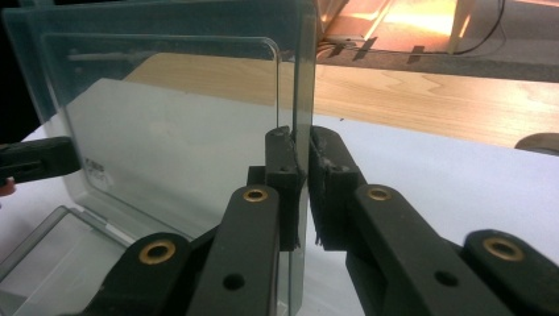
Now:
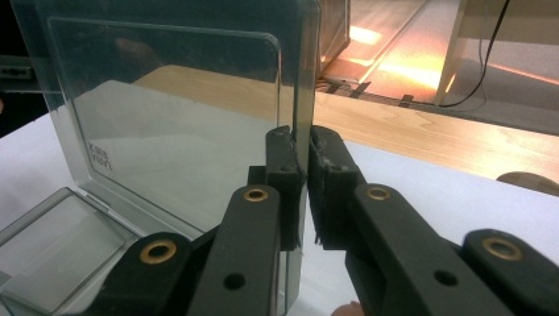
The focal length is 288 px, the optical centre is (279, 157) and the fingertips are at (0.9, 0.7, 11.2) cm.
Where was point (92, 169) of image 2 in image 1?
[89, 184]
